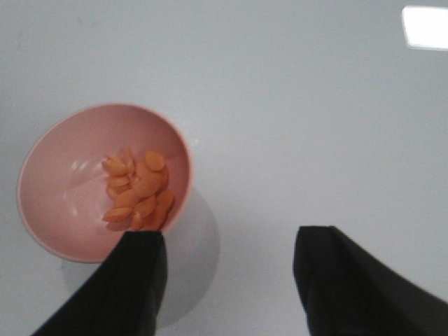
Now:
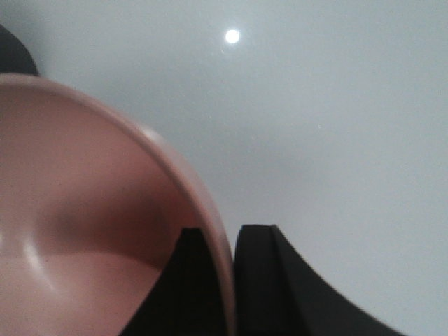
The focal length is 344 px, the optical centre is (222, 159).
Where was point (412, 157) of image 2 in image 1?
[277, 94]
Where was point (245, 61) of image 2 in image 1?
[145, 63]
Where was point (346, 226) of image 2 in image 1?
[244, 148]
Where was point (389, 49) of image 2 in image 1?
[243, 36]
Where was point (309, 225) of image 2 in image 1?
[216, 154]
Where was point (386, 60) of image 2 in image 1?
[243, 43]
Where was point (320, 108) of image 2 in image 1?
[206, 80]
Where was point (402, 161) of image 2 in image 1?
[271, 98]
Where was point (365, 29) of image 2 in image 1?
[224, 29]
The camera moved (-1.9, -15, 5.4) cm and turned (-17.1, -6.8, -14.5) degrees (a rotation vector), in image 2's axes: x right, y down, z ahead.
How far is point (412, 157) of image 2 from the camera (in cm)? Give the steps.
Same point in image 1: (277, 94)
Lens distortion: small
Without the rotation = (277, 94) rotated by (17.1, 6.8, 14.5) degrees = (359, -1)
Shift in y = -1 - 157 = -158 px
Pixels from centre = -1 - 159 = -160 px
Depth = (focal length * move down - pixels from centre * move ahead) / shift = (344 * (-15) - (-160) * 5.4) / (-158) = (-5160 - (-864)) / (-158) = -4296 / (-158) = 27.2 cm
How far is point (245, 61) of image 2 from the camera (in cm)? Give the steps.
Same point in image 1: (145, 63)
Lens distortion: small
Without the rotation = (145, 63) rotated by (17.1, 6.8, 14.5) degrees = (222, -72)
Shift in y = -72 - 61 = -133 px
Pixels from centre = -72 - 159 = -231 px
Depth = (focal length * move down - pixels from centre * move ahead) / shift = (344 * (-15) - (-231) * 5.4) / (-133) = (-5160 - (-1247.4)) / (-133) = -3912.6 / (-133) = 29.4 cm
